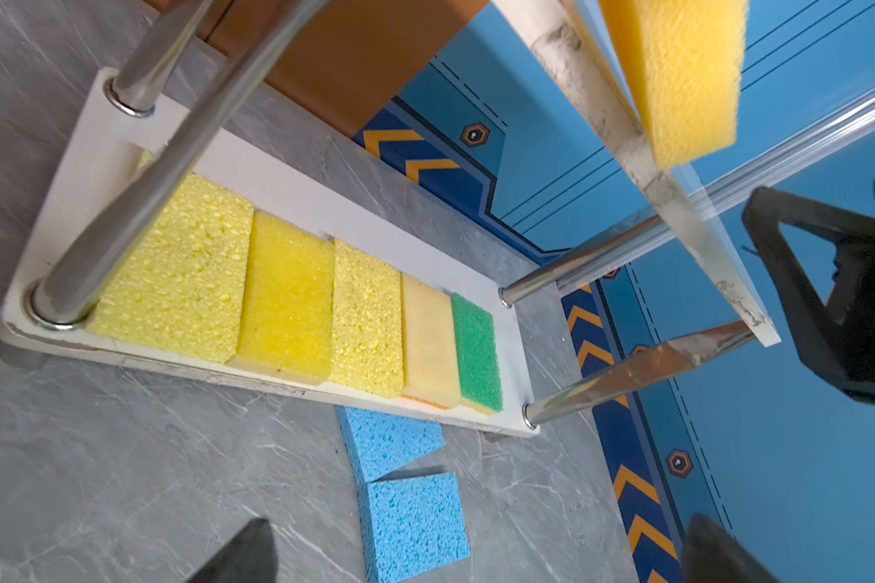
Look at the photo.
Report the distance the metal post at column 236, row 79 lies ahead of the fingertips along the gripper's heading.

Roughly 9.8cm

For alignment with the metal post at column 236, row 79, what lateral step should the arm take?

Left 7.5cm

